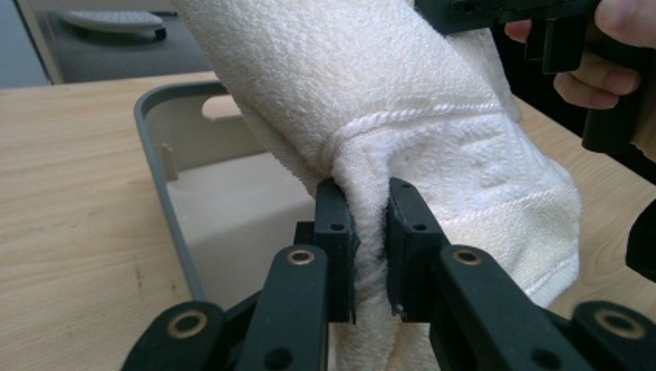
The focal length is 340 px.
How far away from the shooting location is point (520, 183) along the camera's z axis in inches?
5.25

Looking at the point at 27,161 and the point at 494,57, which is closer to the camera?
the point at 494,57

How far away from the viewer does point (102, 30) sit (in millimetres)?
1517

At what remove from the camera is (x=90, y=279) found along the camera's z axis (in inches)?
9.39

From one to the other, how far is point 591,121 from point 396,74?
167mm

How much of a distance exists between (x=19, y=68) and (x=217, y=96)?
1223mm

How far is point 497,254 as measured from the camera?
11.4 cm

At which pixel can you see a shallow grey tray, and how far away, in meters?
[158, 170], 0.207 meters

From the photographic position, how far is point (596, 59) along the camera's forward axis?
0.183 meters

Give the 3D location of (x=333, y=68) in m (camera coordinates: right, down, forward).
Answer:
(0.001, -0.034, 0.098)

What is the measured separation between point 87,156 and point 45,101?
10.9cm

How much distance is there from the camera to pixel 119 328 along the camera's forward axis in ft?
0.722

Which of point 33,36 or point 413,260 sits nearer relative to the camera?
point 413,260

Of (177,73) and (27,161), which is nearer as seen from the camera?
(27,161)

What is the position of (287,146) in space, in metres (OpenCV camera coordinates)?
(-0.014, -0.014, 0.117)

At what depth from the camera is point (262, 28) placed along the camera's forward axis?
93 mm

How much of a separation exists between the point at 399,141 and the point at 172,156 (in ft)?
0.809

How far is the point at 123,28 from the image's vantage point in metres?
1.539
